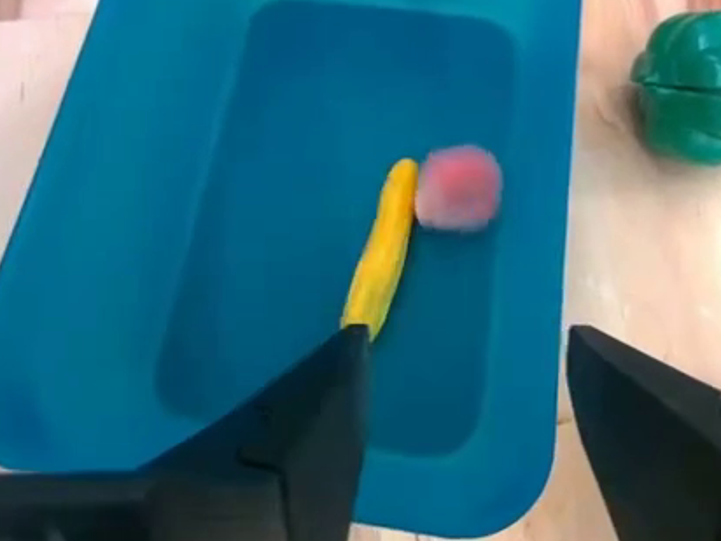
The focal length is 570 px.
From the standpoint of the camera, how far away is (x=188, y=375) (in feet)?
0.635

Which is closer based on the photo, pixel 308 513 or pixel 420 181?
pixel 308 513

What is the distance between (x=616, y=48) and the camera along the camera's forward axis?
0.207m

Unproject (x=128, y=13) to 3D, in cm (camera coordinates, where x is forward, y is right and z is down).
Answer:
(16.0, -6.2, -7.0)

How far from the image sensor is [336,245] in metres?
0.197

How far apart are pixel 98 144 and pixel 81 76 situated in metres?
0.017

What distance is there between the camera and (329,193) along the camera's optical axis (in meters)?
0.202

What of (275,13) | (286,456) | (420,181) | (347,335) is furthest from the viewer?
(275,13)

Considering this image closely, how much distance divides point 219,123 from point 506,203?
108 mm

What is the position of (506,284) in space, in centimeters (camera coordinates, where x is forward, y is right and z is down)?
(18.4, 4.8, 0.5)

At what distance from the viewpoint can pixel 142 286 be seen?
0.618 ft

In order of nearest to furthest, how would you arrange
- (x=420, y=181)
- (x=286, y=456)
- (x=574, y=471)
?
(x=286, y=456) → (x=574, y=471) → (x=420, y=181)

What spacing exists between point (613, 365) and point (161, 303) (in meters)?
0.153

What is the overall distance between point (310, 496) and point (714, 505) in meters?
0.046

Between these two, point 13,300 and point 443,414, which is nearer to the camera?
point 13,300

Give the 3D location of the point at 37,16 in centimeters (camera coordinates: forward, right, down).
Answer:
(23.9, -12.7, -10.1)

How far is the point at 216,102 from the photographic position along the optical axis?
0.699 ft

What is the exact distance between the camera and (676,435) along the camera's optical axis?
6.6 cm

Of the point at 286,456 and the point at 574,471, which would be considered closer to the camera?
the point at 286,456

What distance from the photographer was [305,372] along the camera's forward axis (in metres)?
0.086

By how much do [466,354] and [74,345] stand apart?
4.38 inches

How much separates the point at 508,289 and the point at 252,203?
9.3 cm

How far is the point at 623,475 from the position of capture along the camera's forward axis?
0.080 meters
